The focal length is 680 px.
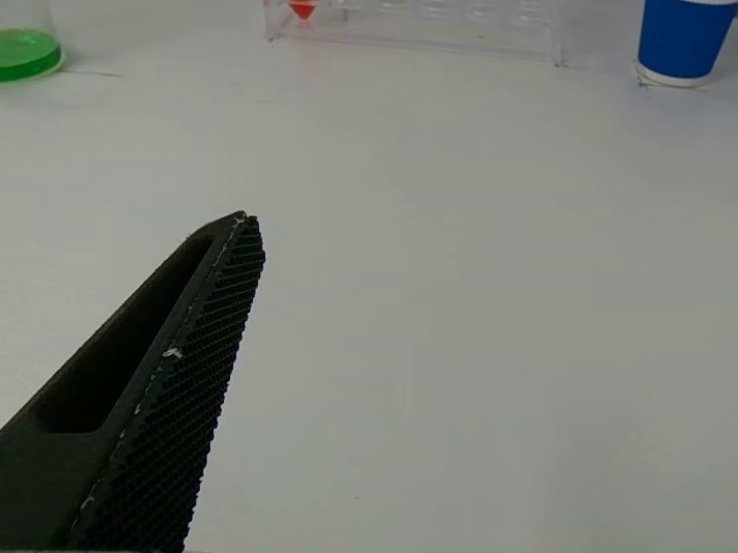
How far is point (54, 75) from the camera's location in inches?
19.11

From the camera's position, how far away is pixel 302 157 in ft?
1.320

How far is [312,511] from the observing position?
23.0cm

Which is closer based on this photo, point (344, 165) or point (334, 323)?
point (334, 323)

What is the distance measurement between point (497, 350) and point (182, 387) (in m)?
0.204

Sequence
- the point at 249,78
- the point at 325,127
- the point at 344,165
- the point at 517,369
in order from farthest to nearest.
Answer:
1. the point at 249,78
2. the point at 325,127
3. the point at 344,165
4. the point at 517,369

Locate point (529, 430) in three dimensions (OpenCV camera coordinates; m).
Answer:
(0.061, 0.058, 0.251)

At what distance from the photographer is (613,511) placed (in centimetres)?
22.4

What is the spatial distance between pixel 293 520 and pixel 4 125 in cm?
32.6

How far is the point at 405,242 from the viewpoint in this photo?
340 millimetres

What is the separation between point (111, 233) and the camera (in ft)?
1.145

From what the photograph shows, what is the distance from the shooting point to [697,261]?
0.325 meters

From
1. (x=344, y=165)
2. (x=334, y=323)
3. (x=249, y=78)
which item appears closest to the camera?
(x=334, y=323)

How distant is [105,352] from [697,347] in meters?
0.257

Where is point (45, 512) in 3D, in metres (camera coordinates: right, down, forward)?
(-0.032, 0.023, 0.072)

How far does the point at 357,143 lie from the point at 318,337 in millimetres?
164

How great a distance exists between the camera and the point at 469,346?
0.285 meters

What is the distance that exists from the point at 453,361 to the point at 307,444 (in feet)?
0.223

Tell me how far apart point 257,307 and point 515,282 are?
0.118 meters

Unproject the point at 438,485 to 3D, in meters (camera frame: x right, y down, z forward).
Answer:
(0.025, 0.072, 0.235)

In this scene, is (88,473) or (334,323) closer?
(88,473)

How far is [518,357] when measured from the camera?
0.279 metres
